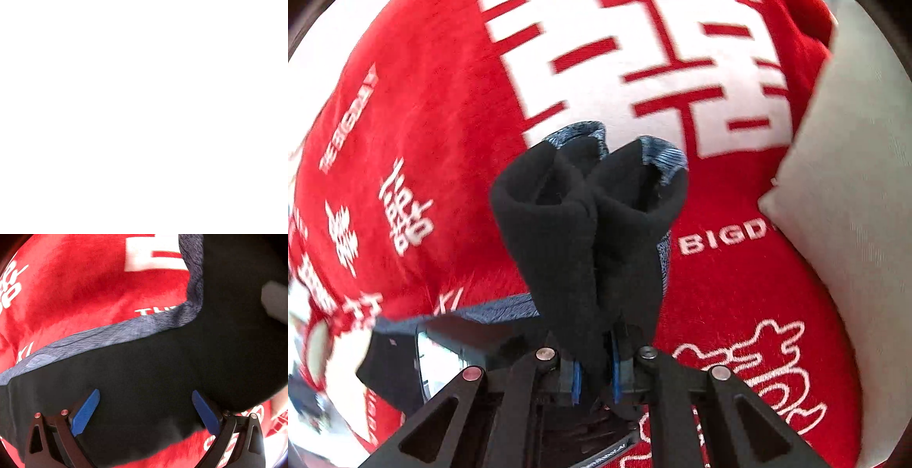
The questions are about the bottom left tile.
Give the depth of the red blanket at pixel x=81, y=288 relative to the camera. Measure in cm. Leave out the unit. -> 14.7
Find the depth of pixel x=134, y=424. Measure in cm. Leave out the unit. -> 11.5
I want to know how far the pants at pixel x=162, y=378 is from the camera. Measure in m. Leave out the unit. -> 0.140
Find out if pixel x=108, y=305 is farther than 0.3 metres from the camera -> No
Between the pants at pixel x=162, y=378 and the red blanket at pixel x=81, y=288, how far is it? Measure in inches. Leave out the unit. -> 8.0
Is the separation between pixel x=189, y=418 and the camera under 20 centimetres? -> Yes
